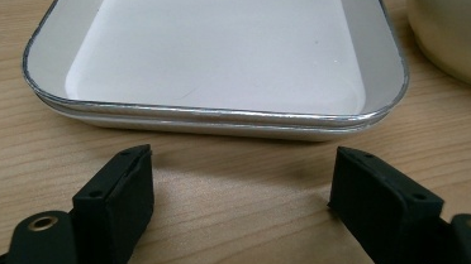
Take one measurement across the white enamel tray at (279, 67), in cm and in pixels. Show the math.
Actual span ≈ 14.8 cm
Opposite edges: (23, 68), (405, 68)
Apparent span = 405 - 23 = 382 px
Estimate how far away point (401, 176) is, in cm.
7.0
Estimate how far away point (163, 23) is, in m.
0.148
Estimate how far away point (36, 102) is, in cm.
12.8
